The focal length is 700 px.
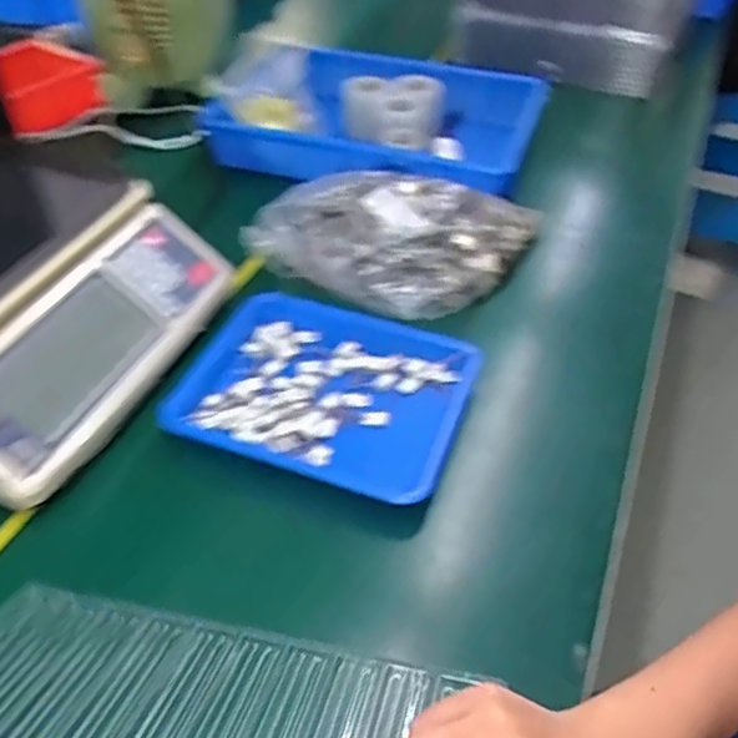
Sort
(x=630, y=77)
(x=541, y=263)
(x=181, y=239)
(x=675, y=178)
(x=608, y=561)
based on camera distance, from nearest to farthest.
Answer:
(x=608, y=561) < (x=181, y=239) < (x=541, y=263) < (x=630, y=77) < (x=675, y=178)

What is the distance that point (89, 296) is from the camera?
57.2cm

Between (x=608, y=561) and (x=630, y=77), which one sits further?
(x=630, y=77)

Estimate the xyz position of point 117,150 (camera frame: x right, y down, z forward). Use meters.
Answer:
(-0.319, -0.278, 0.892)

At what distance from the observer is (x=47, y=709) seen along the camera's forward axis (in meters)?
0.39

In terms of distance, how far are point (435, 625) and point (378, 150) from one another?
48.4cm

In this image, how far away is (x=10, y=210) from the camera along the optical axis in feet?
2.42

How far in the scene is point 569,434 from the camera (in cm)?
58.1

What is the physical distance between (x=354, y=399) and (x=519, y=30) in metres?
0.73

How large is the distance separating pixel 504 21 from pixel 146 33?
51.4cm

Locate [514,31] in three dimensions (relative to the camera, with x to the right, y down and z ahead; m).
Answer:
(0.216, -0.501, 1.043)

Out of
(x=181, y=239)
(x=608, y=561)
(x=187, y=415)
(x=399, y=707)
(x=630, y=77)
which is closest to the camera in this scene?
(x=399, y=707)

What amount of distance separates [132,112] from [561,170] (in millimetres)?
679

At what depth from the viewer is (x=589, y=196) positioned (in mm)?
1200

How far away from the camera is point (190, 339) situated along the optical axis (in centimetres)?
59.8

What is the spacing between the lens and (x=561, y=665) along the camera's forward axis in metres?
0.47

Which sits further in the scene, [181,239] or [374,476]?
[181,239]

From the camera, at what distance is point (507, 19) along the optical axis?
103.1 centimetres

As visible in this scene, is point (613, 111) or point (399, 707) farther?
point (613, 111)

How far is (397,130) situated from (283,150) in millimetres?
133

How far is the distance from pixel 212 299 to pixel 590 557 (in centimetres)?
38.0

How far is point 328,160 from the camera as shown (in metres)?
0.78

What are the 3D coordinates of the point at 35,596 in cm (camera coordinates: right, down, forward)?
(-20.3, 13.9, 42.8)
